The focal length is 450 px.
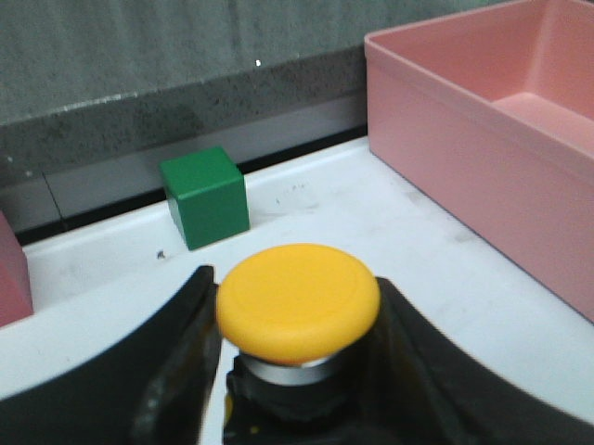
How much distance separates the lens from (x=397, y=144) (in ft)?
1.236

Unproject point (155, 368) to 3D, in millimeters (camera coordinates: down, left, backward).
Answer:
(27, 23, -73)

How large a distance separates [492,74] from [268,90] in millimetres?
243

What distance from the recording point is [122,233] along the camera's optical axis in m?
0.344

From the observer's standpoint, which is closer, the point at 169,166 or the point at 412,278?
the point at 412,278

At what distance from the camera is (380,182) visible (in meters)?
0.387

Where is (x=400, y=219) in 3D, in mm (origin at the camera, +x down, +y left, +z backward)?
(13, -79, -349)

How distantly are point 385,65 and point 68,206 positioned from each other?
26.3 cm

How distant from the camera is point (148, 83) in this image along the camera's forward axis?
0.327m

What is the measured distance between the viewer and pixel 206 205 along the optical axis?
0.312 m

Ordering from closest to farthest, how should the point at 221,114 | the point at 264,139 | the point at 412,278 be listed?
1. the point at 412,278
2. the point at 221,114
3. the point at 264,139

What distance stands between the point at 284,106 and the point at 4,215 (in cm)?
22.2

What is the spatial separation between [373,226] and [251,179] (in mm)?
117

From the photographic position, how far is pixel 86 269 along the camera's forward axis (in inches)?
12.44

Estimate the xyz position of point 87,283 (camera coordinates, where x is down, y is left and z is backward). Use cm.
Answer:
(5.4, 14.0, -30.6)

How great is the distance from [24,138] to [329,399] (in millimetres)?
281

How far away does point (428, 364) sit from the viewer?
78mm

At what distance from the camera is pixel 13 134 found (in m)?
0.291

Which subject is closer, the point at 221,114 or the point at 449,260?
the point at 449,260

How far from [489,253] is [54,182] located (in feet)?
1.013

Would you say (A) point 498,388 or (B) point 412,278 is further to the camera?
(B) point 412,278

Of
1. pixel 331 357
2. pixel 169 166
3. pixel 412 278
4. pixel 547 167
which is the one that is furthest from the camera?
pixel 169 166

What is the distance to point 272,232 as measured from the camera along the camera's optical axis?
343mm
